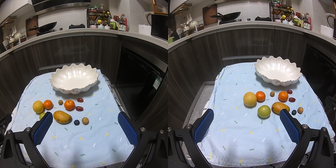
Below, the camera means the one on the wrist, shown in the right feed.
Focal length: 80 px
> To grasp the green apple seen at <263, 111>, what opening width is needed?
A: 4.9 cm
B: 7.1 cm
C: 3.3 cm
A
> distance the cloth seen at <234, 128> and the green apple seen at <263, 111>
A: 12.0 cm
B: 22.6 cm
A
